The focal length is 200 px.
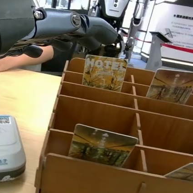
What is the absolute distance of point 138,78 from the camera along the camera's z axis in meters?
0.276

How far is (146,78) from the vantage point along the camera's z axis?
10.90 inches

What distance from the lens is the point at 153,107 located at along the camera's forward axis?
9.42 inches

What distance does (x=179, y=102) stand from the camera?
0.805 ft

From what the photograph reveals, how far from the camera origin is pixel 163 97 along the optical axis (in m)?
0.241

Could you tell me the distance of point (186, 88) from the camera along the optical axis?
23.7cm

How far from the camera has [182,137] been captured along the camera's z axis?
23.2 cm

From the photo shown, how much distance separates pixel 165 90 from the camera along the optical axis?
0.235 metres
